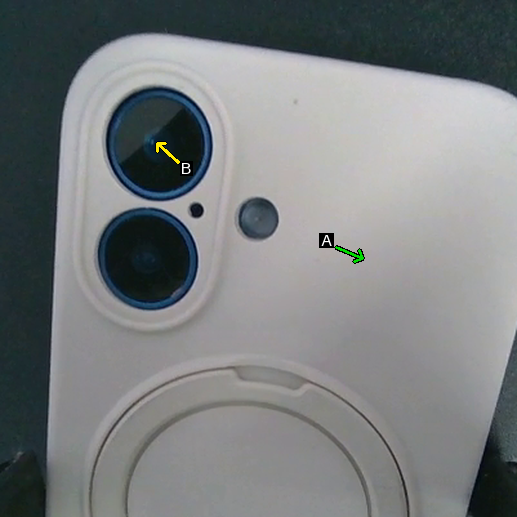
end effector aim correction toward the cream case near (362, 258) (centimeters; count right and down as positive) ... +1.5, -4.5
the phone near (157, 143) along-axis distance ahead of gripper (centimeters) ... 0.8
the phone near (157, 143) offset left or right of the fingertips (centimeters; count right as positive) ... -1.6
